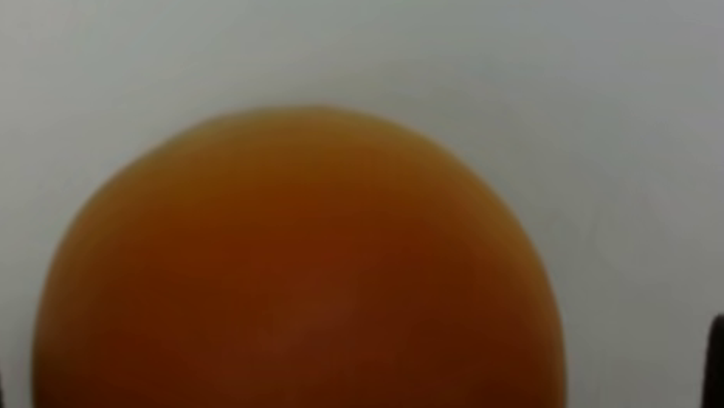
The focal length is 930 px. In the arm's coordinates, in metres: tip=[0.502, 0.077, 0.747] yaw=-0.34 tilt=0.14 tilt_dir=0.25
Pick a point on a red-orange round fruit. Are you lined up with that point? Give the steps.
Red-orange round fruit: at (298, 300)
Going straight down, the gripper lands at: (356, 376)
Gap right in the image ≈ -0.008 m
Gap up in the image ≈ 0.015 m
Image right, in the arm's axes = (cos(yaw), sin(yaw)) = (cos(-0.34), sin(-0.34)) = (0.943, -0.333)
Image up, in the arm's axes = (-sin(yaw), cos(yaw)) = (0.333, 0.943)
Move = gap right * image right + gap up * image up = -0.008 * (0.943, -0.333) + 0.015 * (0.333, 0.943) = (-0.003, 0.017) m
Goal = tip + move = (0.502, 0.077) + (-0.003, 0.017) = (0.499, 0.094) m
Distance to move = sqrt((-0.003)^2 + 0.017^2) = 0.017 m
Lined up (within 0.02 m)? 0.017 < 0.02, so yes
